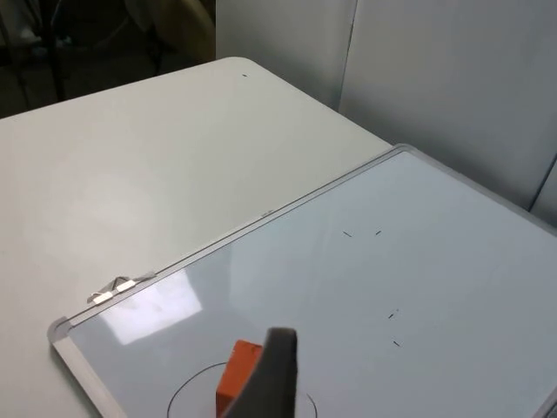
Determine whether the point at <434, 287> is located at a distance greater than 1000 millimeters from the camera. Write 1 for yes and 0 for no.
0
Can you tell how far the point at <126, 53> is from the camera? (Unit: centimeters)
282.0
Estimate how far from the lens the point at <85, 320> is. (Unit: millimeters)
545
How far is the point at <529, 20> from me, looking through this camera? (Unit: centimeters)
67.2
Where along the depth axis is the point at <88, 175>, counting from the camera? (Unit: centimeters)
73.6
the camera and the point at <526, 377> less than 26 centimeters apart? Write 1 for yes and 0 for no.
0
